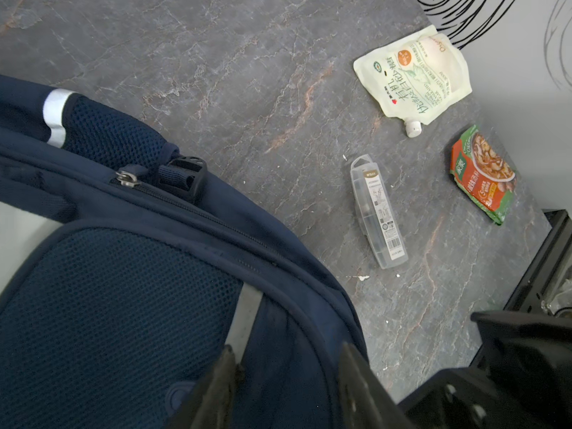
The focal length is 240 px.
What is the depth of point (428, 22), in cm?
45.1
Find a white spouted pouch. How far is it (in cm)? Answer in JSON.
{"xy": [413, 73], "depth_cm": 39.7}
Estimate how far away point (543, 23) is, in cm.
39.6
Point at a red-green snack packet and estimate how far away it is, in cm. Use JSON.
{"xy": [480, 170], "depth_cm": 41.0}
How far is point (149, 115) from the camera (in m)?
0.25
